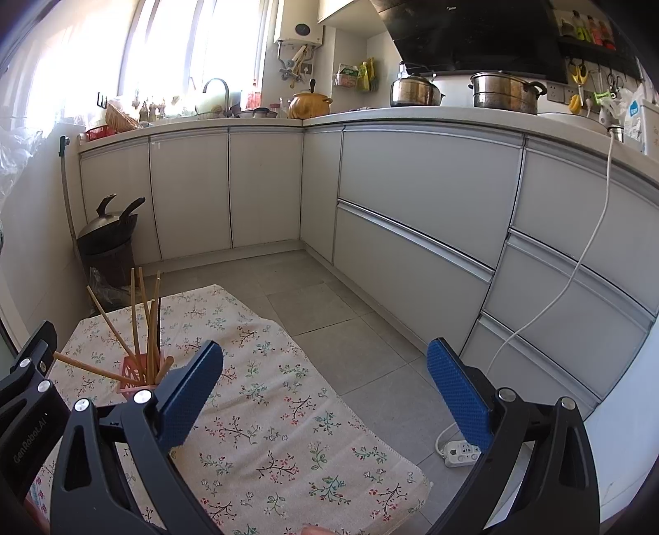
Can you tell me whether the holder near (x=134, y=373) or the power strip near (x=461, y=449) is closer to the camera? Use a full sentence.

Comparing how far the holder near (x=134, y=373) and the power strip near (x=461, y=449) are from the camera, the nearer is the holder.

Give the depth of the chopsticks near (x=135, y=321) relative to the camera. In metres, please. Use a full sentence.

The chopsticks near (x=135, y=321) is at a depth of 0.275 m.

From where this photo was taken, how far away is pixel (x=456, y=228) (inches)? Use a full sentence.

Pixel (x=456, y=228) appears at a camera distance of 22.8 in.

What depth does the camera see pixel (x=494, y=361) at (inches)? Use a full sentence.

The depth of pixel (x=494, y=361) is 20.4 in.

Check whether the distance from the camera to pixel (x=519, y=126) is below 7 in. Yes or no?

No

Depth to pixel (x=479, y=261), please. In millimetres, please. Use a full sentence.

Measured from the camera, pixel (x=479, y=261) is 536 mm away.

